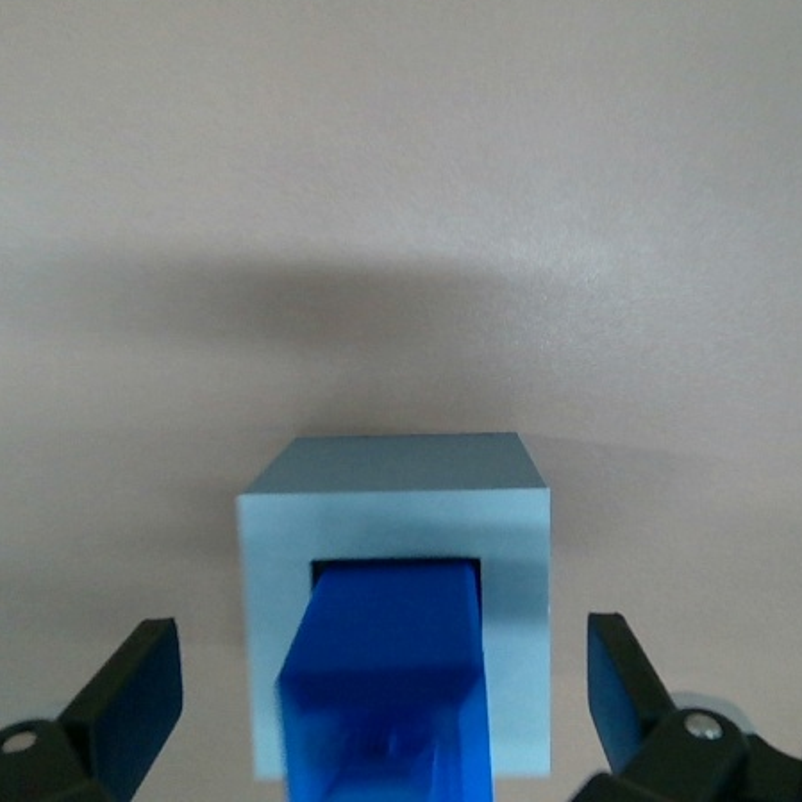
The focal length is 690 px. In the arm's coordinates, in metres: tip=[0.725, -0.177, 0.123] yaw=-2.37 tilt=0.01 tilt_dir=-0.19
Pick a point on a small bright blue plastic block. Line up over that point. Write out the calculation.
Small bright blue plastic block: pixel (383, 702)
Where the gripper would land: (403, 532)
Gap right in the image ≈ -0.001 m
Gap up in the image ≈ -0.013 m
Image right, in the arm's axes = (cos(yaw), sin(yaw)) = (cos(-2.37), sin(-2.37)) = (-0.717, -0.697)
Image up, in the arm's axes = (-sin(yaw), cos(yaw)) = (0.697, -0.717)
Move = gap right * image right + gap up * image up = -0.001 * (-0.717, -0.697) + (-0.013) * (0.697, -0.717) = (-0.008, 0.010) m
Goal = tip + move = (0.725, -0.177) + (-0.008, 0.010) = (0.717, -0.167) m
Length of the move = sqrt((-0.008)^2 + 0.010^2) = 0.013 m
Lined up to begin with (within 0.02 m)? 0.013 < 0.02, so yes
